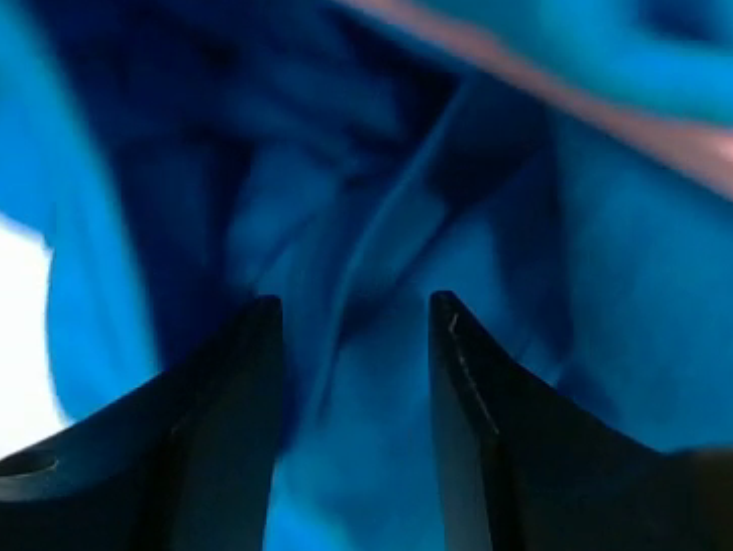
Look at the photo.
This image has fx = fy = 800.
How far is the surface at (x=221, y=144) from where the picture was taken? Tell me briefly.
Maybe 19.0 cm.
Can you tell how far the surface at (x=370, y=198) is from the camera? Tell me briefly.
Close to 17.4 cm.
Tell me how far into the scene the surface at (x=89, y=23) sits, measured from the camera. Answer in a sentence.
I'd estimate 18.3 cm.
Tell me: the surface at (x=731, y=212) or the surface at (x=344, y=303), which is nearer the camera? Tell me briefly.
The surface at (x=731, y=212), I think.
